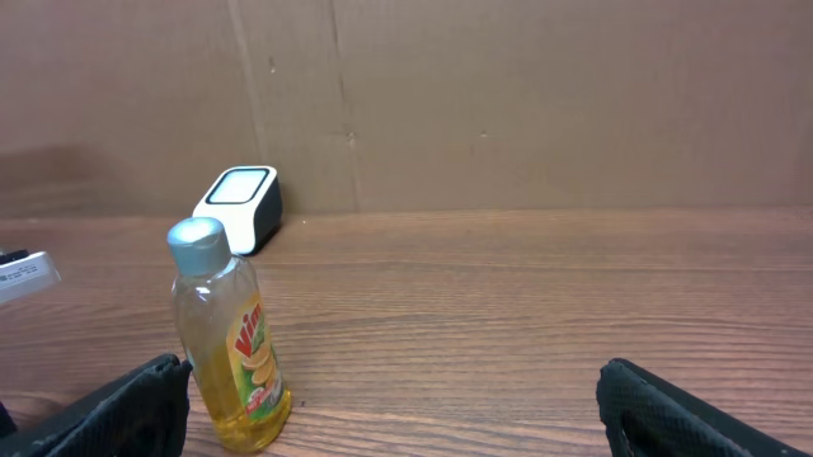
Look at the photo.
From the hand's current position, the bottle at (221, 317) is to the left.
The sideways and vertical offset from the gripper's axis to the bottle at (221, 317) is 11 cm to the left and 8 cm down.
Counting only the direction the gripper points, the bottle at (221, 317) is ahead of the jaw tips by 13 cm.
